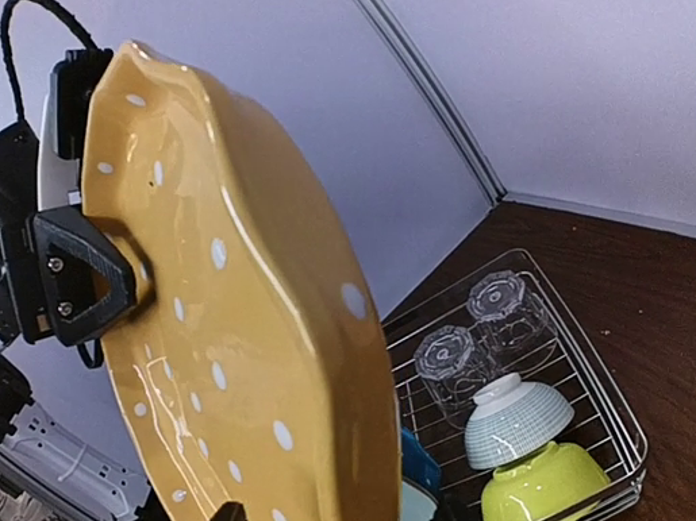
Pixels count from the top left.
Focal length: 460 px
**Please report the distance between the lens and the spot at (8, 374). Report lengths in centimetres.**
Depth: 42.7 centimetres.

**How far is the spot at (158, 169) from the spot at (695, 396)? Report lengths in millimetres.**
About 465 millimetres.

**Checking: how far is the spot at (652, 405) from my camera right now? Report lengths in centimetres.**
Approximately 36.2 centimetres.

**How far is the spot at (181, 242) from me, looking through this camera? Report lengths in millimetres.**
Maybe 130 millimetres.

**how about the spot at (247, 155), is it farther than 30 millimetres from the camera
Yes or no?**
Yes.

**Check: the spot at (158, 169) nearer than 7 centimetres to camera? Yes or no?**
No.

